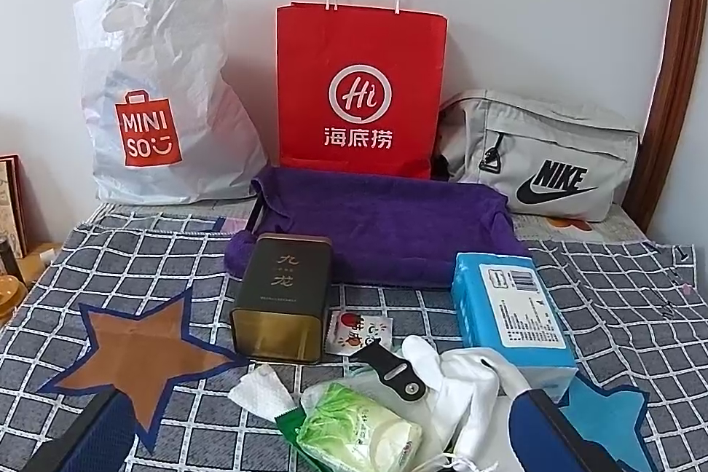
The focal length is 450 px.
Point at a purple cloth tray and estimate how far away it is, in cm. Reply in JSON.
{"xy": [393, 230], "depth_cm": 58.3}
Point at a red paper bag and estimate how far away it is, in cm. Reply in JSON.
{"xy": [360, 73], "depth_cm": 56.3}
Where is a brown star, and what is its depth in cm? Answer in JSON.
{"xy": [142, 355], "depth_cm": 39.4}
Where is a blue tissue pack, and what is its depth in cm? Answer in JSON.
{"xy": [506, 312], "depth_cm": 38.3}
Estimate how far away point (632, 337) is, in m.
0.43
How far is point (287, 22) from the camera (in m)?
0.53
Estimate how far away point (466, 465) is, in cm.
27.2
